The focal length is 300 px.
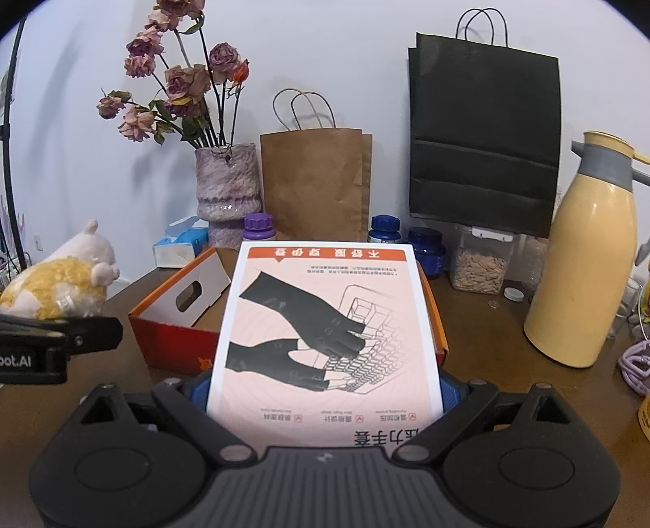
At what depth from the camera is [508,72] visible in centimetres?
31.7

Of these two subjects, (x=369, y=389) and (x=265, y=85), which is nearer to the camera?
(x=369, y=389)

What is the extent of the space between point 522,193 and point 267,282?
1.509 feet

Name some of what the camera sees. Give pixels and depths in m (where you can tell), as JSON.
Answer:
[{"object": "open orange-and-white cardboard box", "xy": [179, 309], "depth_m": 0.380}, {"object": "brown table", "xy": [488, 345], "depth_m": 0.364}, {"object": "cream thermos jug", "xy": [585, 260]}, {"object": "white glove box", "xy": [325, 325], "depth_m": 0.121}]

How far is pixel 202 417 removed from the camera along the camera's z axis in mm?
67

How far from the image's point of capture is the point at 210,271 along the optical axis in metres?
0.453

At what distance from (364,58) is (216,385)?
61.0 centimetres

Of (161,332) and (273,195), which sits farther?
(273,195)

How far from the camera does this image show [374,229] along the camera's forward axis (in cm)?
56.1

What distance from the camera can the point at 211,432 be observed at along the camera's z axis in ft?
0.202

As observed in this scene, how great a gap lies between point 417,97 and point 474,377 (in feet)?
1.353

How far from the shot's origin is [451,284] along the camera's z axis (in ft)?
1.709

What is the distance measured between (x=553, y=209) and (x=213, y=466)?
0.548 m

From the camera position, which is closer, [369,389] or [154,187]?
[369,389]

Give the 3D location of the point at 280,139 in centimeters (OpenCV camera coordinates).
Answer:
(-8.5, -28.8, 51.2)

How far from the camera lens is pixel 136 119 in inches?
15.34

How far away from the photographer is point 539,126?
0.335m

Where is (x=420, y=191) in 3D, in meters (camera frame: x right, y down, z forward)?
(0.149, -0.161, 0.444)
